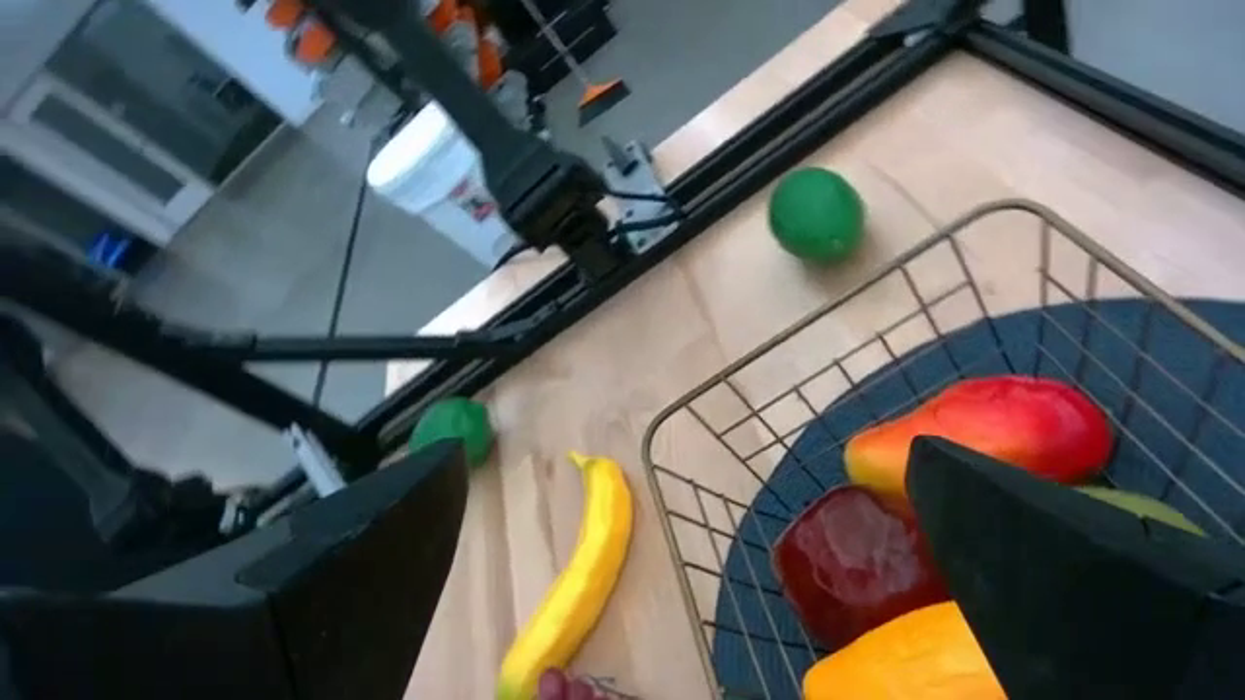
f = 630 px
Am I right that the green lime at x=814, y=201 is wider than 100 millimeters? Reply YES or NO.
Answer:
NO
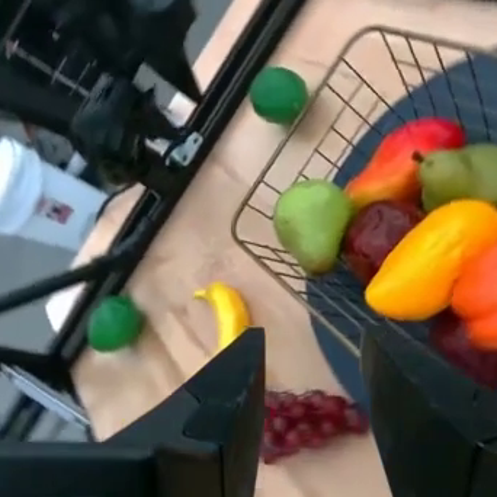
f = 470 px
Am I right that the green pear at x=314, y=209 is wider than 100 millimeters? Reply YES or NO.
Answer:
NO
